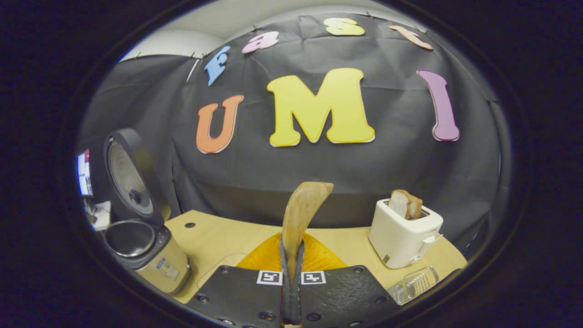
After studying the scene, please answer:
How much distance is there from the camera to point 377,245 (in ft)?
1.106

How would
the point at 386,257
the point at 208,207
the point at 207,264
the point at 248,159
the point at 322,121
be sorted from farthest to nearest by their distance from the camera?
the point at 208,207 > the point at 248,159 > the point at 322,121 > the point at 207,264 > the point at 386,257

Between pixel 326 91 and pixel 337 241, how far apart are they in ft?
1.869

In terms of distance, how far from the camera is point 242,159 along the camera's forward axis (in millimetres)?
579

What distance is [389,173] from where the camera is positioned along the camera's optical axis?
1.274 feet

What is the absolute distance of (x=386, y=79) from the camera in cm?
31.1

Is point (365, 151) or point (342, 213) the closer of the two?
point (365, 151)

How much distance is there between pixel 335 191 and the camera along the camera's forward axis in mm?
468

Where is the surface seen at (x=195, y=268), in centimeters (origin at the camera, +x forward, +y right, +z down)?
(28.5, -26.7, 29.6)

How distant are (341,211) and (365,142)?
272 millimetres

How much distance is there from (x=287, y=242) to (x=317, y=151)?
1.317 ft

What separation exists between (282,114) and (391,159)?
1.313 feet

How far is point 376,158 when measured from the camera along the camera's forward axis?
0.393m

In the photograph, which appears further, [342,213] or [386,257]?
[342,213]

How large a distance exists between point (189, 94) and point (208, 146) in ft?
1.834

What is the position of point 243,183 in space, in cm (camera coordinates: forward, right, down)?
(59.1, -18.3, 2.5)

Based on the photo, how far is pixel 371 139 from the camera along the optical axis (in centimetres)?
38.6

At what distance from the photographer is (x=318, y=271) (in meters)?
0.071

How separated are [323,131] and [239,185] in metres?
0.407

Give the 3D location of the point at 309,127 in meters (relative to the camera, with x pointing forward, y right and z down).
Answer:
(0.460, 0.067, -0.186)

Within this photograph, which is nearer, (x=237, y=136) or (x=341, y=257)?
(x=341, y=257)

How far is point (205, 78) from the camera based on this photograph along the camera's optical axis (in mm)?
639

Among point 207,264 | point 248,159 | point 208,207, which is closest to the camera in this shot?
point 207,264
